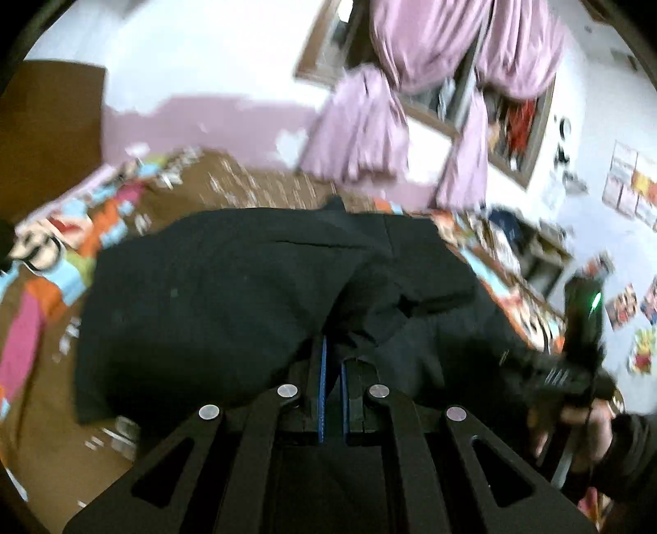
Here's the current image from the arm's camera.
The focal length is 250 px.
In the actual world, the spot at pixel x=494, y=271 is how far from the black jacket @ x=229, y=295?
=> approximately 39.9in
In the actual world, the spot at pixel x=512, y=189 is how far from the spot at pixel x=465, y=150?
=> approximately 25.9in
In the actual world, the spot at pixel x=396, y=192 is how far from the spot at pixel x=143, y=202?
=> approximately 44.5in
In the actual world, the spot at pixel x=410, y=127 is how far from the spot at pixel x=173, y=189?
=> approximately 42.0in
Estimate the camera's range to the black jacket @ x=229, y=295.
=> approximately 5.8in
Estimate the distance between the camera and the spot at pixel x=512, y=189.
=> approximately 54.4in
